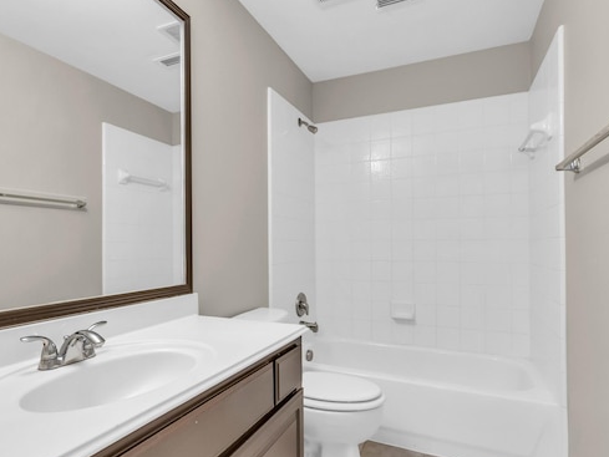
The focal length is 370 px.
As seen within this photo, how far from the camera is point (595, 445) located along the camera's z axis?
4.52 feet

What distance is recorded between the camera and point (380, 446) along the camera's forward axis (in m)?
2.01

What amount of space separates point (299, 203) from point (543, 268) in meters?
1.49

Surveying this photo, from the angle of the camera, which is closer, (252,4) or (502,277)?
(252,4)

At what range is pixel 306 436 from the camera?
5.47ft

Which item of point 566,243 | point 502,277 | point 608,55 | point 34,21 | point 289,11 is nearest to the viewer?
point 34,21

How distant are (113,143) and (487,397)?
1984mm

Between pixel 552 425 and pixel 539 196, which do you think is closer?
pixel 552 425

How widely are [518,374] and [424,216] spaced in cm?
112

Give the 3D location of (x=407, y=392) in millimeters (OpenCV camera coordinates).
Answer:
(543, 873, 1983)

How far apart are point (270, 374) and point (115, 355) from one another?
0.44m

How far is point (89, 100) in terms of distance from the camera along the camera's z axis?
1131 millimetres

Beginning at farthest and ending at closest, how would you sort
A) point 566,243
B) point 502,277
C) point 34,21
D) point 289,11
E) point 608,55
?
point 502,277 → point 289,11 → point 566,243 → point 608,55 → point 34,21

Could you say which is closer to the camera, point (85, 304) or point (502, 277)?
point (85, 304)

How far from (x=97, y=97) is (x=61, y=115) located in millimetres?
160

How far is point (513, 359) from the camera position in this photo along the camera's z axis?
2.36 meters

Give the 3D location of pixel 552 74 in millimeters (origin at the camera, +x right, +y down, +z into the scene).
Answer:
(1177, -733, 1871)

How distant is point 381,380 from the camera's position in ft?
6.58

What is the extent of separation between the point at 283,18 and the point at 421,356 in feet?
7.41

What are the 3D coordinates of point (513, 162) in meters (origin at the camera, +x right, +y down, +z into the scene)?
(1.32, -0.42, 2.46)

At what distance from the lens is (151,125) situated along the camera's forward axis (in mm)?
1391

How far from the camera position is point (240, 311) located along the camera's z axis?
6.12 feet

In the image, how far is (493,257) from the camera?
248 cm
